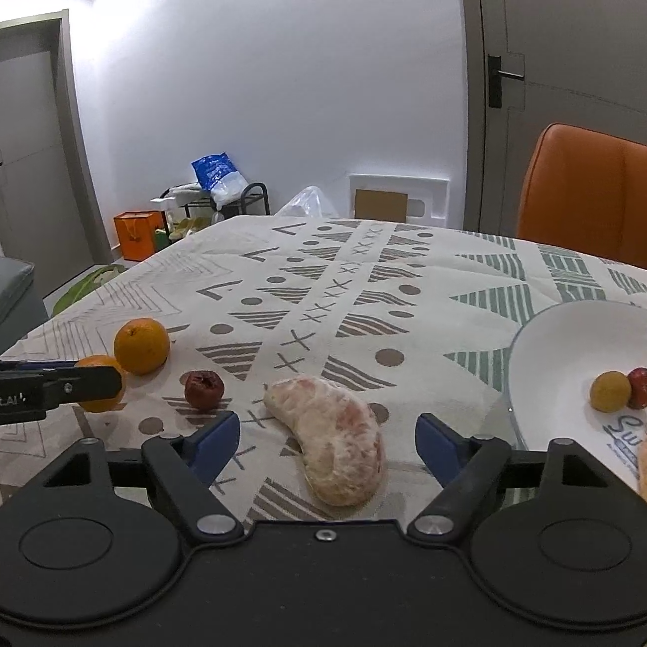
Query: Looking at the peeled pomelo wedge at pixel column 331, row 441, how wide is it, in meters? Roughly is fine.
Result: 0.04m
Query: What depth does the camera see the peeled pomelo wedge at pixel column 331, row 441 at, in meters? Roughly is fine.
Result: 0.18m
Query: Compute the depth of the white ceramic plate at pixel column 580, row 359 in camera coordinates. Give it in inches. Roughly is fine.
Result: 8in
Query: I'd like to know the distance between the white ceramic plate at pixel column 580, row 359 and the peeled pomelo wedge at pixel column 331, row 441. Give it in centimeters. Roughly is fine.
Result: 17cm
